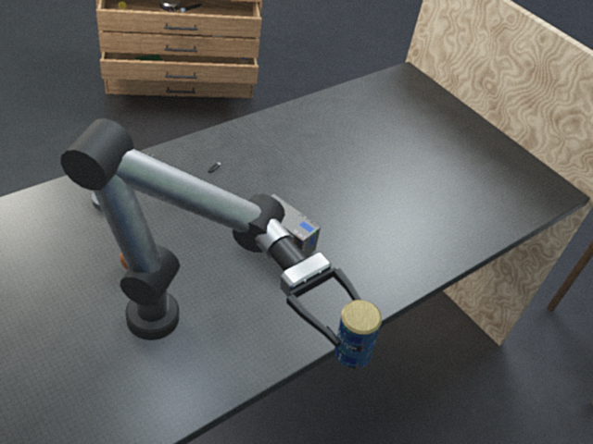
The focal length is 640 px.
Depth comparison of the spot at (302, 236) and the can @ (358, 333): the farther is the spot at (302, 236).
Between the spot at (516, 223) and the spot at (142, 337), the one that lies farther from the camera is the spot at (516, 223).
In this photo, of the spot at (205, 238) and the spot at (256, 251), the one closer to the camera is the spot at (256, 251).
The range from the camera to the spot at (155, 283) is 1.13 meters.
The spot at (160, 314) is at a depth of 1.23 meters.
